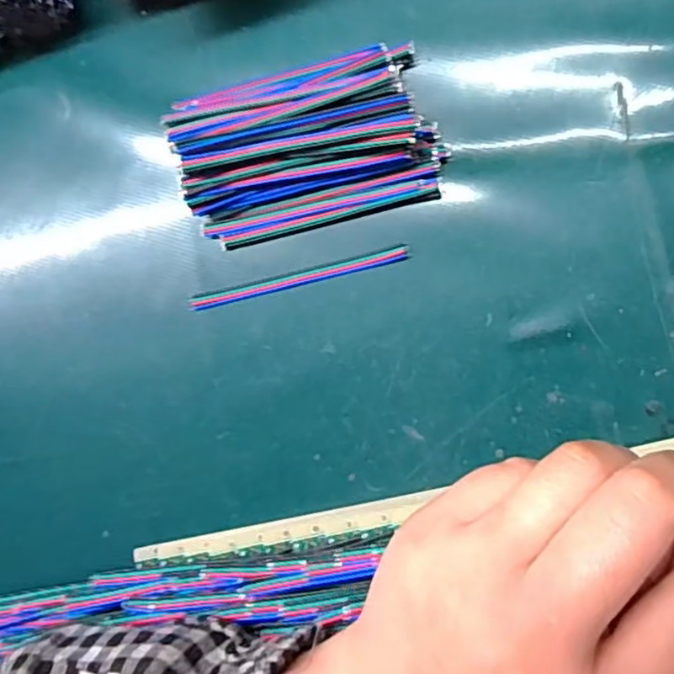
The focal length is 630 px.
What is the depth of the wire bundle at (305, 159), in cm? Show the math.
Edge pixels: (184, 198), (436, 126)
Real span ≈ 10.8 cm
Apparent span = √((436 − 184)² + (198 − 126)²) = 262 px
Distance from the camera = focal length × real span / apparent span = 630 × 10.8 / 262 = 26.0 cm
